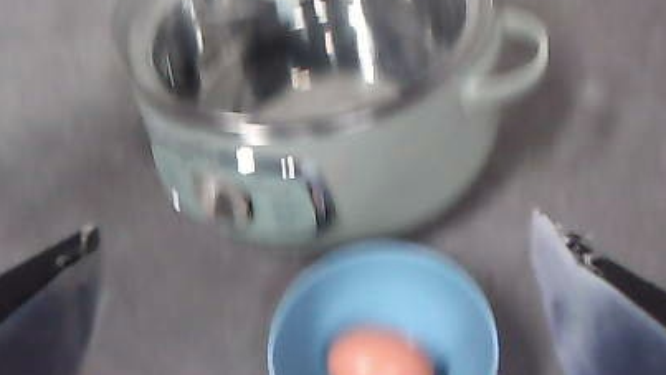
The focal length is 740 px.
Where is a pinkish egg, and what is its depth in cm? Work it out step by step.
Location: (379, 369)
Edge pixels: (328, 370), (435, 370)
Size in the image = 435 - 328 = 107 px
Actual size ≈ 5.9 cm
Depth = focal length × actual size / size in the image = 740 × 5.9 / 107 = 40.8 cm
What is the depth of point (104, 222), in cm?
54.5
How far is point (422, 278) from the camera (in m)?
0.43
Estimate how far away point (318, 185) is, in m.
0.41
